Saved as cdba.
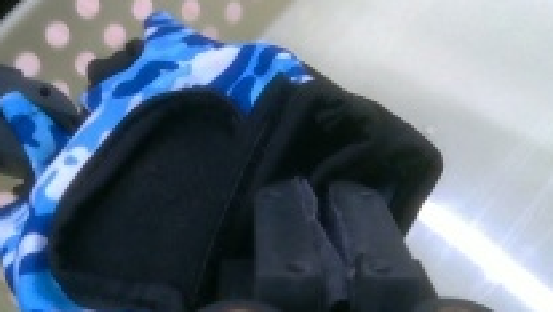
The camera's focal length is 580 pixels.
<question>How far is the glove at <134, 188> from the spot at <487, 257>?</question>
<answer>About 113 millimeters.</answer>
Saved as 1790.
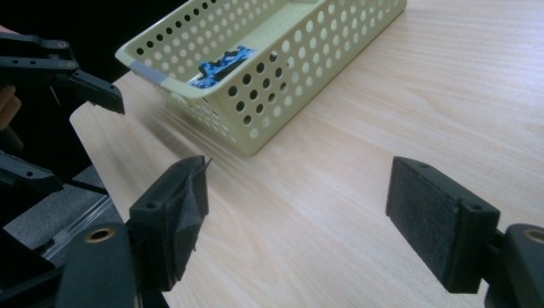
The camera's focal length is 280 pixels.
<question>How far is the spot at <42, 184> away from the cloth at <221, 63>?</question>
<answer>About 232 millimeters.</answer>
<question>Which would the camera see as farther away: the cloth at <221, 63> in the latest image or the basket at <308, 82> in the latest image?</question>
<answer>The cloth.</answer>
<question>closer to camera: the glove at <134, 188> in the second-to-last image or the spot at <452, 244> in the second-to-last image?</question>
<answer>The glove at <134, 188> in the second-to-last image.</answer>
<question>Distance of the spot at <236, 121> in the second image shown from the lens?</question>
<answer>About 225 millimeters.</answer>
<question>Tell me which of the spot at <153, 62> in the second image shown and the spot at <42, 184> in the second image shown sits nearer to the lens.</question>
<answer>The spot at <42, 184> in the second image shown.</answer>
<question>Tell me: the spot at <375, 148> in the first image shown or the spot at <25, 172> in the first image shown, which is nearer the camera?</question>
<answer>The spot at <375, 148> in the first image shown.</answer>
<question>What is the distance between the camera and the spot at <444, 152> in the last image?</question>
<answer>About 200 millimeters.</answer>
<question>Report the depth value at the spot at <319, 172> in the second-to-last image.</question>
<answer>About 108 millimeters.</answer>
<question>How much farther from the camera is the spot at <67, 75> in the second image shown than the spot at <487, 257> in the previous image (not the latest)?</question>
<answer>38 millimeters.</answer>
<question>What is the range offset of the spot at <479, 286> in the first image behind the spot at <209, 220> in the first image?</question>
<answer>About 70 millimeters.</answer>
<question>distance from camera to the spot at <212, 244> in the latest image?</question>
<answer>About 218 millimeters.</answer>
